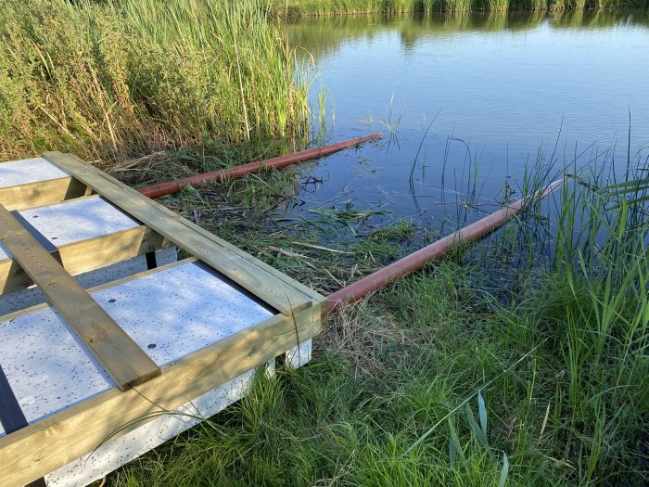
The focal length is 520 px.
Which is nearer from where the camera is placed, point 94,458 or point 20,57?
point 94,458

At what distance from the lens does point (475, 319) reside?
268 cm

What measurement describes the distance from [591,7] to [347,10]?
8.21m

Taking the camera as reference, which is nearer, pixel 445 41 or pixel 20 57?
pixel 20 57

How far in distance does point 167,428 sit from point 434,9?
1892cm

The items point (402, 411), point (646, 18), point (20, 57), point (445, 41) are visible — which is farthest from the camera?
point (646, 18)

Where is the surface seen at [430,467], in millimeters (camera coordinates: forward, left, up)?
(1524, -314, -663)

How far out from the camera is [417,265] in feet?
10.0

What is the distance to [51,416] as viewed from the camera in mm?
1365

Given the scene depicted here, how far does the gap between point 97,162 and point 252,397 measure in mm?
3310

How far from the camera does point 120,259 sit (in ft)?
7.91

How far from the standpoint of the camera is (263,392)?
187 cm

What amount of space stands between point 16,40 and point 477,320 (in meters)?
4.16

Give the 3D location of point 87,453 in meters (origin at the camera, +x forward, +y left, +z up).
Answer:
(1.45, 0.67, -0.59)

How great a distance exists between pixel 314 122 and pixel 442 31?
30.2 feet

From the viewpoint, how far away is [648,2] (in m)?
16.3

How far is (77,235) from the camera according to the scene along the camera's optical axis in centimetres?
235

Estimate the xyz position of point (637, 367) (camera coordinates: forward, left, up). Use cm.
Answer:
(188, -114, -45)

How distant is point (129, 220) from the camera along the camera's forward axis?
2570mm

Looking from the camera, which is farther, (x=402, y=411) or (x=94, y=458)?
(x=402, y=411)

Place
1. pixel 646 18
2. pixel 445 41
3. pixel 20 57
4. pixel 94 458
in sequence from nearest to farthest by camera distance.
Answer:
pixel 94 458 < pixel 20 57 < pixel 445 41 < pixel 646 18

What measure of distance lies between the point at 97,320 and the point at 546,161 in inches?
190

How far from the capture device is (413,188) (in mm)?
4738
